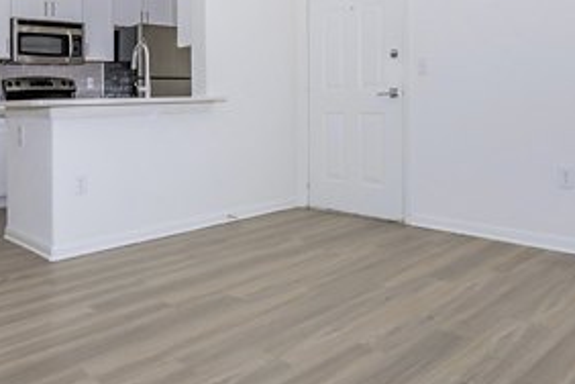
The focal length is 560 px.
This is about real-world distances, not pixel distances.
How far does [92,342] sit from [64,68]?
458 centimetres

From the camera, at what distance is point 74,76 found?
20.3 ft

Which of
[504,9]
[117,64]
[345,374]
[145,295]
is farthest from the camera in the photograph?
[117,64]

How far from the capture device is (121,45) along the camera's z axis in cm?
621

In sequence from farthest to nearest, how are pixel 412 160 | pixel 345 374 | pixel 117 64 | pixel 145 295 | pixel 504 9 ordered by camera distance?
1. pixel 117 64
2. pixel 412 160
3. pixel 504 9
4. pixel 145 295
5. pixel 345 374

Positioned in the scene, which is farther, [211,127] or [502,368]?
[211,127]

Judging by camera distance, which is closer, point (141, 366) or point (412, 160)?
point (141, 366)

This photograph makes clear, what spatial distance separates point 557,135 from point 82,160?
2.93 meters

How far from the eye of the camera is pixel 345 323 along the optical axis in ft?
8.20

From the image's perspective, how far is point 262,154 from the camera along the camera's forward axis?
4692 mm

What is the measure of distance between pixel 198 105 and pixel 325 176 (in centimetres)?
130

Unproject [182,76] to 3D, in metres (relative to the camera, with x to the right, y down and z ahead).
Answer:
(-1.14, -1.27, 6.00)

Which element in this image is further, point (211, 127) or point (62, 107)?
point (211, 127)

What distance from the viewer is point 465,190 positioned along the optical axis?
3.90 m

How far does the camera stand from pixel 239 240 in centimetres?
388

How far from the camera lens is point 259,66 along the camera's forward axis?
457cm

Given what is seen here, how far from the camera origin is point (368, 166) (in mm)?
4480

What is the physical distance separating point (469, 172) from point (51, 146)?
8.88 feet

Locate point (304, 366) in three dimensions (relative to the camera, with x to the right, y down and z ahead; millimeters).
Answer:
(60, 609, 2134)

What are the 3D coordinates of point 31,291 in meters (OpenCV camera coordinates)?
(-1.30, 0.48, 2.93)

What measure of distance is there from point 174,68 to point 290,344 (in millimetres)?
4336

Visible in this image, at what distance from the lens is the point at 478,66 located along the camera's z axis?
370 centimetres

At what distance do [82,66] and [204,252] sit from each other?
368cm
